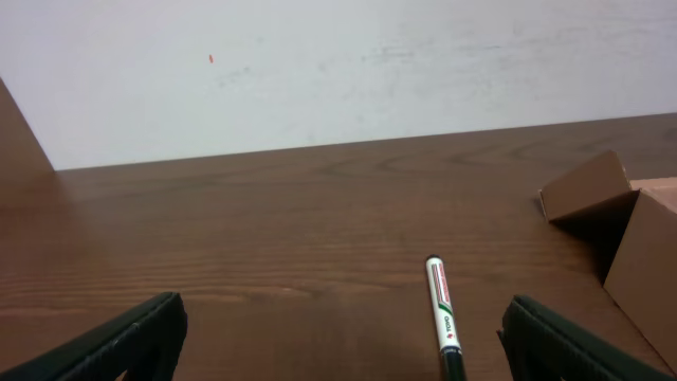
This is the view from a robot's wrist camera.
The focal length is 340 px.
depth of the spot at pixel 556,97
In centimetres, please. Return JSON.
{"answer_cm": 55.8}
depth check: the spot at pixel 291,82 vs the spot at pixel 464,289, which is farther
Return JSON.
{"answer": "spot at pixel 291,82"}
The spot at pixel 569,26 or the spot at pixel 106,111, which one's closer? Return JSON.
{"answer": "spot at pixel 569,26"}
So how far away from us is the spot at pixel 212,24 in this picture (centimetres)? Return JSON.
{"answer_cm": 51.0}
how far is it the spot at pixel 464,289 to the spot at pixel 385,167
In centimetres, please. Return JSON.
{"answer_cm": 25.3}
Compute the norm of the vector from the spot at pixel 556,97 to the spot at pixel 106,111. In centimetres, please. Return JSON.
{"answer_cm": 76.1}
